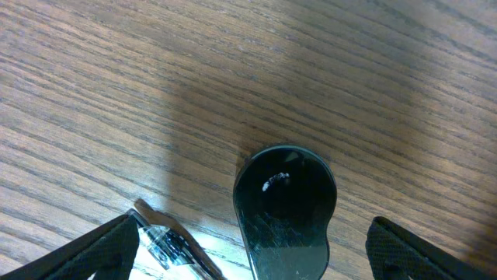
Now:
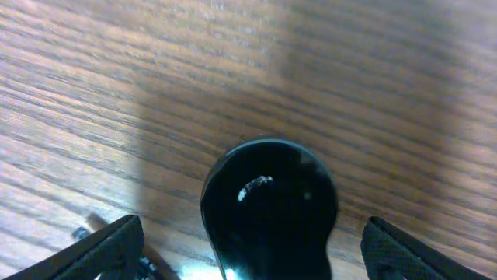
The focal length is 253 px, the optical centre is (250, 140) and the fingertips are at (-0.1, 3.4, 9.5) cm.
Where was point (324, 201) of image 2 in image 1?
[326, 195]
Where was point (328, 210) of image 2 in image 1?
[329, 202]
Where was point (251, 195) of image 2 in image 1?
[273, 187]
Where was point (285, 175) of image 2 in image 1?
[298, 173]
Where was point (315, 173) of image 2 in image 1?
[321, 173]
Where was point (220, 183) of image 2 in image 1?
[248, 178]
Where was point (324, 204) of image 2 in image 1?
[326, 198]
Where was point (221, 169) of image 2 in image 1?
[248, 167]
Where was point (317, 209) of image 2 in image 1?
[320, 201]
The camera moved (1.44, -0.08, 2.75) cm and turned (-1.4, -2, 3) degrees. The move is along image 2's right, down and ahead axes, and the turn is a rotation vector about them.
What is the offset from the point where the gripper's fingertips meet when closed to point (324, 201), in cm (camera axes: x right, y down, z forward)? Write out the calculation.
In image 1: (326, 195)
Lens distortion: small
Without the rotation = (326, 195) rotated by (1.4, 2, -3) degrees = (338, 185)
Disparity in y = 185 - 201 = -16 px
Pixels from centre = 185 - 140 = 45 px
Depth = (focal length * move down - pixels from centre * move ahead) / disparity = (253 * (-0.08) - 45 * 2.75) / (-16) = (-20.24 - 123.75) / (-16) = -143.99 / (-16) = 9.0 cm
Right of the camera = (x - centre x) * depth / focal length = (324 - 250) * 9.0 / 253 = 2.6 cm
Down from the camera = (y - centre y) * depth / focal length = (201 - 140) * 9.0 / 253 = 2.2 cm
From the fingertips = (right, down, depth) - fingertips = (2.6, 2.2, 9.0) - (-0.1, 3.4, 9.5) = (2.7, -1.2, -0.5) cm
Between the fingers? maybe
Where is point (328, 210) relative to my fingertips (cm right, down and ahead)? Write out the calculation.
In image 1: (329, 202)
Lens distortion: small
Without the rotation = (329, 202) rotated by (1.4, 2, -3) degrees = (341, 192)
Disparity in y = 192 - 210 = -18 px
Pixels from centre = 192 - 140 = 52 px
Depth = (focal length * move down - pixels from centre * move ahead) / disparity = (253 * (-0.08) - 52 * 2.75) / (-18) = (-20.24 - 143) / (-18) = -163.24 / (-18) = 9.1 cm
Right of the camera = (x - centre x) * depth / focal length = (328 - 250) * 9.1 / 253 = 2.8 cm
Down from the camera = (y - centre y) * depth / focal length = (210 - 140) * 9.1 / 253 = 2.5 cm
From the fingertips = (right, down, depth) - fingertips = (2.8, 2.5, 9.1) - (-0.1, 3.4, 9.5) = (2.9, -0.9, -0.4) cm
Between the fingers? maybe
